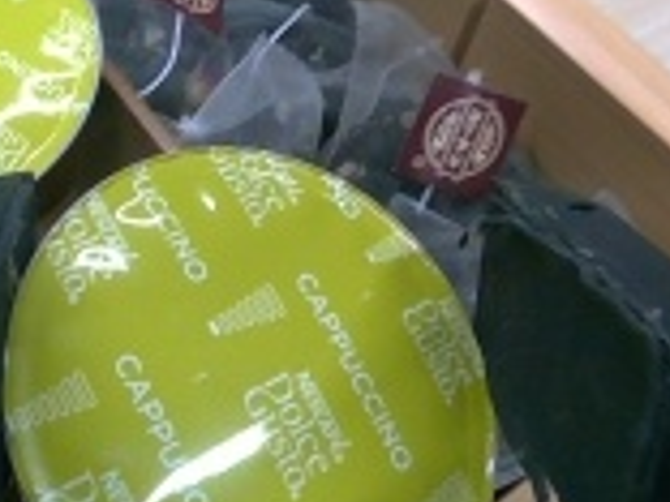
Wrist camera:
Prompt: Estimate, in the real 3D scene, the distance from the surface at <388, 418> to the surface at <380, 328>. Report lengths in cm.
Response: 0.8 centimeters

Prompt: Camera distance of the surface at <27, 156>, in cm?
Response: 13.4 centimeters

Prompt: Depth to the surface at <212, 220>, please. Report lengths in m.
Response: 0.085 meters

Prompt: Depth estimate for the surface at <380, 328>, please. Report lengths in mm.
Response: 87 millimeters

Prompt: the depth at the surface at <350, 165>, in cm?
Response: 17.8 centimeters

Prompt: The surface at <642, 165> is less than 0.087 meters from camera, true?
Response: no

